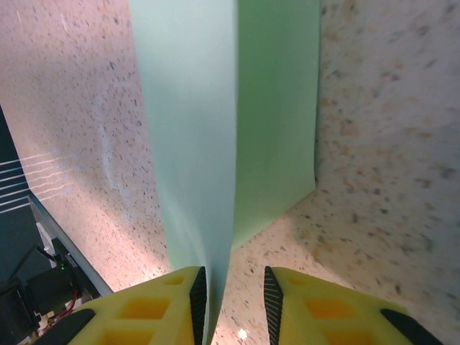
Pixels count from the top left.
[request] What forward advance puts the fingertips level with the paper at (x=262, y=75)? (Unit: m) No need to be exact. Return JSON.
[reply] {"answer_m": 0.01}
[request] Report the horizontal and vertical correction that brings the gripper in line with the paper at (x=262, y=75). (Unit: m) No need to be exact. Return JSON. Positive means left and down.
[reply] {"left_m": -0.01, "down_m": -0.06}
